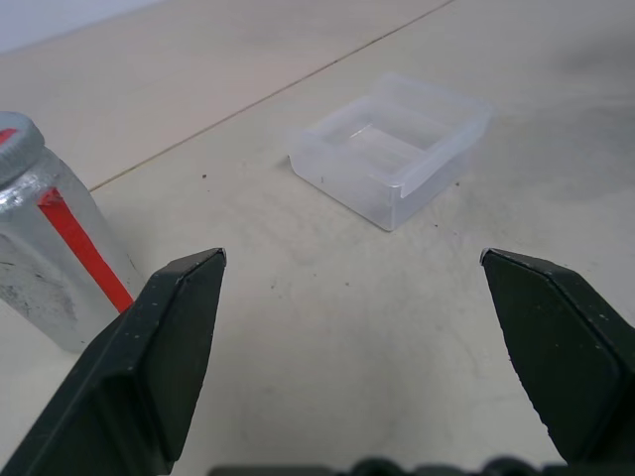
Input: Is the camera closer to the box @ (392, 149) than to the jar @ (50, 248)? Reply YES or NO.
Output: NO
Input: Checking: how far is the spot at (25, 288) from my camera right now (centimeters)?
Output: 16.5 centimeters
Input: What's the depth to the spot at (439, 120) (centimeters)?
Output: 27.5 centimeters
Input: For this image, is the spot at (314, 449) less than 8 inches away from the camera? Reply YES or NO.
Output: YES
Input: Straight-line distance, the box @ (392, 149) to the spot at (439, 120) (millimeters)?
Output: 38 millimeters
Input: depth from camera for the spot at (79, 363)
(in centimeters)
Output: 6.1 centimeters
